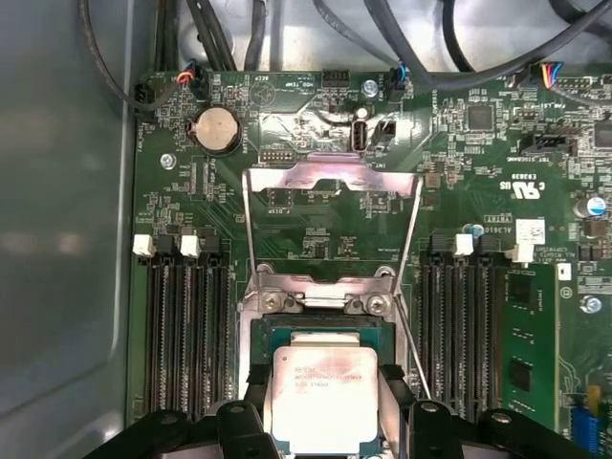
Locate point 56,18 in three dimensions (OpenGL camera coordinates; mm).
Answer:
(-84, 73, -128)

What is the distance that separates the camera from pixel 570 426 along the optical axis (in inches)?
6.59

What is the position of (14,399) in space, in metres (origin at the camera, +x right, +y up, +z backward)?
(-0.087, -0.050, -0.113)

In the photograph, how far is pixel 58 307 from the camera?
0.432ft

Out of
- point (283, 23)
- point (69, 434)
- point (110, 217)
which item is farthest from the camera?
point (283, 23)

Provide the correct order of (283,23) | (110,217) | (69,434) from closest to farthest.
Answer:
(69,434) → (110,217) → (283,23)

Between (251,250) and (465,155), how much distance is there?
0.11 m

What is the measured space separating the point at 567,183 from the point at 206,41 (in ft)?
0.61

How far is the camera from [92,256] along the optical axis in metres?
0.15

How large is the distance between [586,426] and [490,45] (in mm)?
183

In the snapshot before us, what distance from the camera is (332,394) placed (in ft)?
0.51

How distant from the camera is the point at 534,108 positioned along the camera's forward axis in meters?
0.18

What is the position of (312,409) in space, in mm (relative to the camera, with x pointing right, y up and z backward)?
(3, -72, -154)

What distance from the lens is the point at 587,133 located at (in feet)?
0.57

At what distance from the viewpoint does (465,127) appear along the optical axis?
176 millimetres

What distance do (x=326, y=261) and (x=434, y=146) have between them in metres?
0.07

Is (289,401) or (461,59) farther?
(461,59)

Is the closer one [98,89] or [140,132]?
[98,89]

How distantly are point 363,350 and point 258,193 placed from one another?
8.3 centimetres

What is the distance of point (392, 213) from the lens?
17.5 centimetres

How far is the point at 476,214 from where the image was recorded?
17.4 cm

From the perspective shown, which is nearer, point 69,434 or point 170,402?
point 69,434

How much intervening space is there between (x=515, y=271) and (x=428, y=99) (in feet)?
0.28
